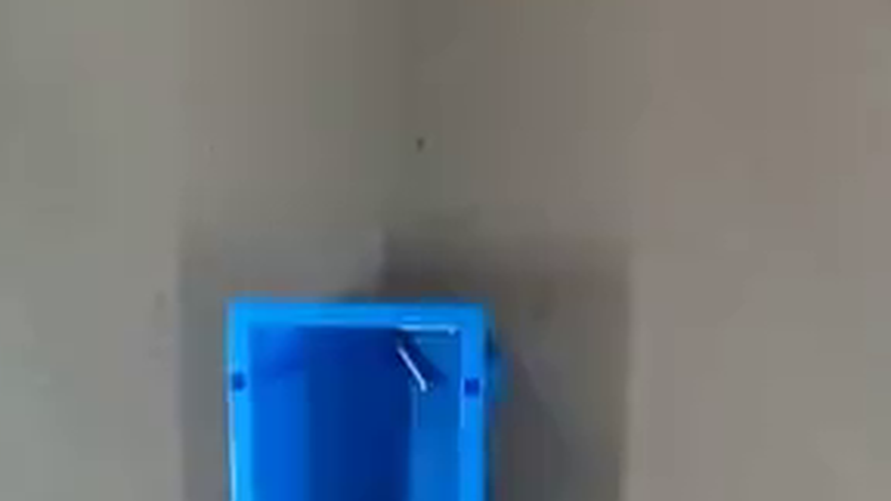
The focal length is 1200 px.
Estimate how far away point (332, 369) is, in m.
0.59
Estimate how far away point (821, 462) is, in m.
0.59
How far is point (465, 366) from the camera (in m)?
0.52
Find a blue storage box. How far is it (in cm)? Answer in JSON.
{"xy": [354, 400], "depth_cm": 59.8}
